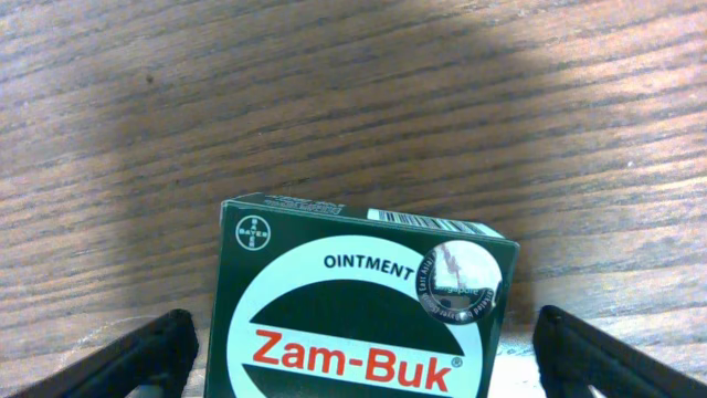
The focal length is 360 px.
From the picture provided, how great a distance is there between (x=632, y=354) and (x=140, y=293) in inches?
4.90

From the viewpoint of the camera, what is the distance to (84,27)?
3.97 inches

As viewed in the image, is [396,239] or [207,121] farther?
[207,121]

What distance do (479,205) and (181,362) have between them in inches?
3.45

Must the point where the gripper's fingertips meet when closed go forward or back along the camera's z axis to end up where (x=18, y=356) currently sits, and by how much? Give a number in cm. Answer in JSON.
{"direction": "forward", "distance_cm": 1.8}

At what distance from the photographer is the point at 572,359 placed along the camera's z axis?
0.257ft

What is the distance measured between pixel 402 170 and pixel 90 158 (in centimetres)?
9.2

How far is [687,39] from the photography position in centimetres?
9.1

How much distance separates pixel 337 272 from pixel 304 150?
3.9cm

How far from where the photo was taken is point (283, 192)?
0.334 ft

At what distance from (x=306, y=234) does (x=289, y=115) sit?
39 millimetres

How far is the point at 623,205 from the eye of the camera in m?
0.096

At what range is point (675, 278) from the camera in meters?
0.097

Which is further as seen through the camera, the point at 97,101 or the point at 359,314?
the point at 97,101

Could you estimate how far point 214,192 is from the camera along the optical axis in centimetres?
10.3

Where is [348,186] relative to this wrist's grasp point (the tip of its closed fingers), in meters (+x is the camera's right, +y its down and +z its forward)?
(-0.001, -0.038, 0.005)

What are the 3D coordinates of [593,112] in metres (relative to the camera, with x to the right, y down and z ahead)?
(0.063, -0.023, 0.094)

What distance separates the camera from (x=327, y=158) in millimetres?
100

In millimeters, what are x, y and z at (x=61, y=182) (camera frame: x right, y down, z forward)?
(-88, -5, 106)

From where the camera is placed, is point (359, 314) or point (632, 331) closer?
point (359, 314)

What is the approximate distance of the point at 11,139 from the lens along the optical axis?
0.347 ft

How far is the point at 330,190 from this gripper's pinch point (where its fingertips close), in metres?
0.037

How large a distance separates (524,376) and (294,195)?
84 mm

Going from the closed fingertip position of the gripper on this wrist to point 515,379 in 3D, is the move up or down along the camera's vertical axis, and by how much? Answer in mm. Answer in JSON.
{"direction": "down", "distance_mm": 18}

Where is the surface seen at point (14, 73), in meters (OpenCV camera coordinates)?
(-0.099, -0.037, 0.104)
